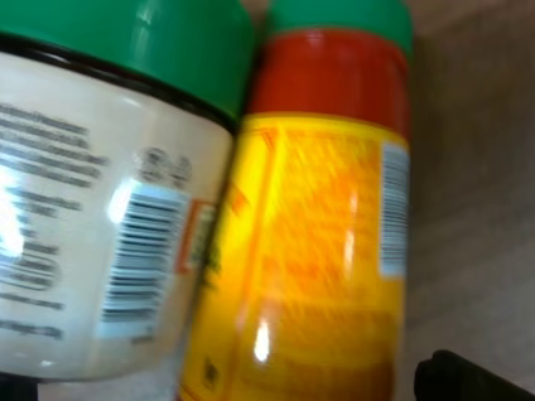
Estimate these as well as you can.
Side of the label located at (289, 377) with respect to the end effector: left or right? Right
